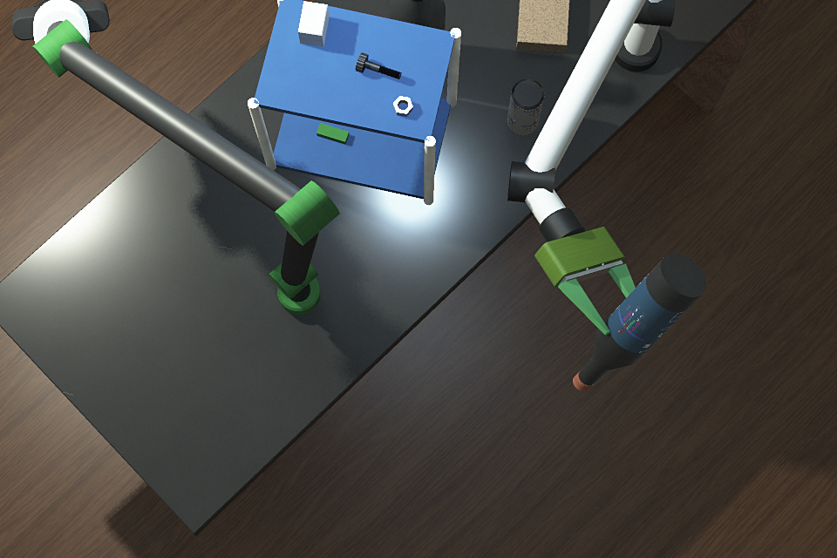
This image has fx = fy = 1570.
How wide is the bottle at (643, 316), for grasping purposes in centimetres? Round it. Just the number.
7
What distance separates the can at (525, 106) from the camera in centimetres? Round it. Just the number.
251
